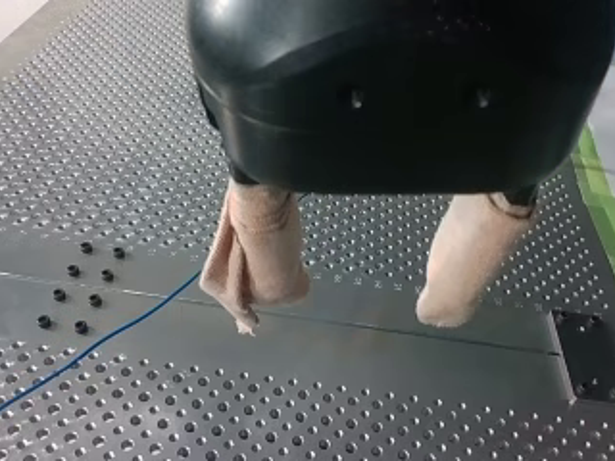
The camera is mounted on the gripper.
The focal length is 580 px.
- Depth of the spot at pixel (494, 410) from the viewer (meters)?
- I'd say 0.470 m.
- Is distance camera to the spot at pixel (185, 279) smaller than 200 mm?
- no
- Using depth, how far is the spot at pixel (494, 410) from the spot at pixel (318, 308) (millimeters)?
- My estimate is 175 mm.
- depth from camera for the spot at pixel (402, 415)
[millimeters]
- I'd estimate 458 mm.
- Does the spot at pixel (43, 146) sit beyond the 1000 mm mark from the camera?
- no
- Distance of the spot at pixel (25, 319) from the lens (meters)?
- 0.492 m, roughly.
